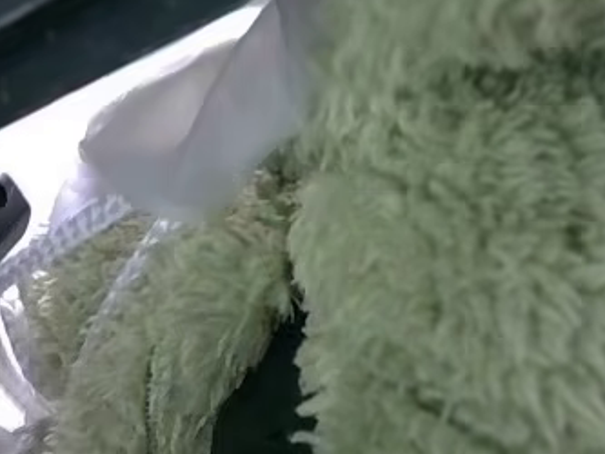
Tell me how far into the scene point (213, 209) sits, measured from the camera. [centimeters] Answer in a sentence.
=> That's 8.3 centimetres.
Say the depth of point (148, 298). [centimeters] Answer in a sentence.
=> That's 8.8 centimetres.
What's the distance from my viewpoint to point (371, 175)? [centimeters] Tell me briefly.
=> Roughly 5.9 centimetres.
Please compute the straight-line distance between point (215, 204) and point (215, 351). [centimeters] Tell me briefly.
=> approx 1.6 centimetres
Camera distance of point (213, 311)? [centimeters] Tell me briefly.
=> Estimated at 7.9 centimetres.
Depth of point (226, 329) from the viewer? [centimeters] Tell me briefly.
=> Maybe 7.7 centimetres.
